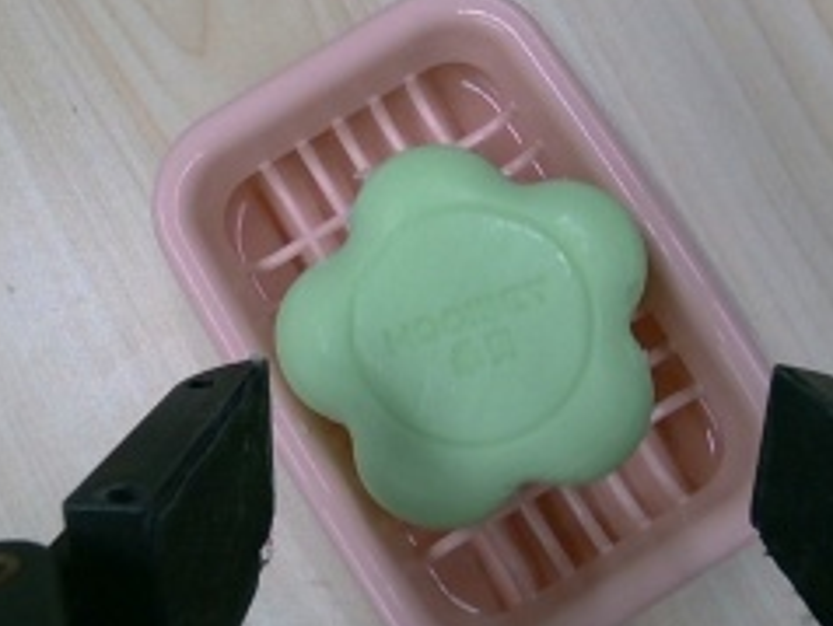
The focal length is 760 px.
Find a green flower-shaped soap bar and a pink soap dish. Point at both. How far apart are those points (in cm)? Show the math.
Green flower-shaped soap bar: pixel (460, 347), depth ≈ 11.9 cm
Pink soap dish: pixel (498, 592), depth ≈ 15.0 cm
Gap in the image plane ≈ 4.9 cm
Depth gap = 15.0 - 11.9 = 3.1 cm
Total distance = sqrt(gap in the image plane^2 + depth gap^2) = sqrt(4.9^2 + 3.1^2) = 5.8 cm
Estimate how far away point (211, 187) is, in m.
0.147
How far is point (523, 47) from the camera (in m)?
0.144
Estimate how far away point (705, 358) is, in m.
0.143
